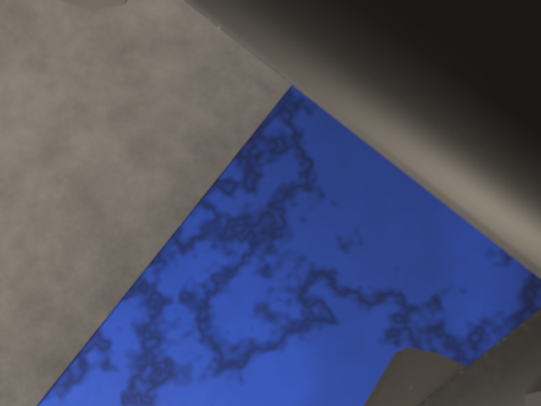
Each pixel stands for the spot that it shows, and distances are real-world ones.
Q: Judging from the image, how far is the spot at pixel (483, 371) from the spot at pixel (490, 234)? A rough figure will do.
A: 0.16m
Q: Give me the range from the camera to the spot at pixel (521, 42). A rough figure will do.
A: 0.32m
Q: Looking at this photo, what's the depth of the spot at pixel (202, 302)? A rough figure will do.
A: 0.98m
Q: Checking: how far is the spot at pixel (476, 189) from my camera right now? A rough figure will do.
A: 0.34m
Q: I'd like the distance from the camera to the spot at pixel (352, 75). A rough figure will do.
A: 0.36m
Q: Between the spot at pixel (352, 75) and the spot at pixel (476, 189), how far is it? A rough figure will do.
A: 0.04m
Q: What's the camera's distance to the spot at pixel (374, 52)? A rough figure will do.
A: 0.35m
